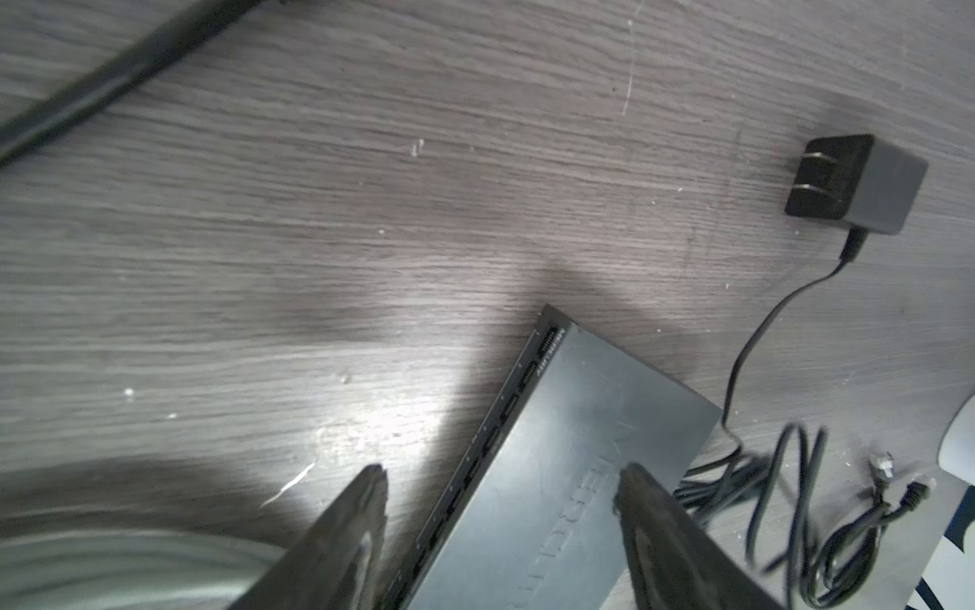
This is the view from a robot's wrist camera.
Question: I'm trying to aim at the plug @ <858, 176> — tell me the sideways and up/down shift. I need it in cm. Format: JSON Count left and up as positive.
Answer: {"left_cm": -15.9, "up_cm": 6.3}

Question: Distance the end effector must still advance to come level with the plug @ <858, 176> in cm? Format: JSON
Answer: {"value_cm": 9.0}

